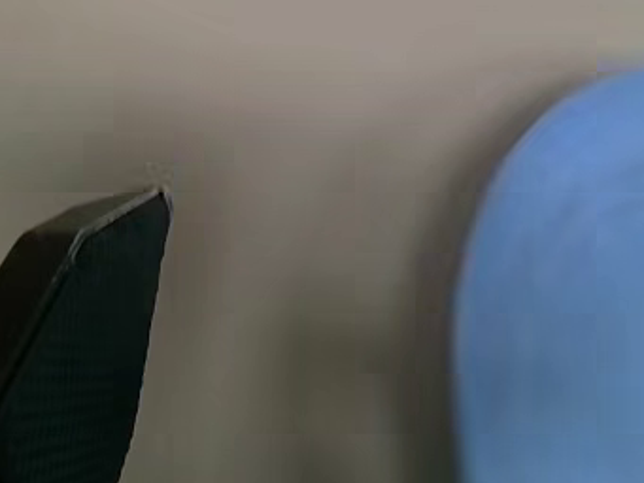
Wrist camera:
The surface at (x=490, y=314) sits 0.155 m from the camera.
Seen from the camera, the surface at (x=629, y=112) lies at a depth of 0.186 m.
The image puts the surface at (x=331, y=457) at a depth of 0.148 m.
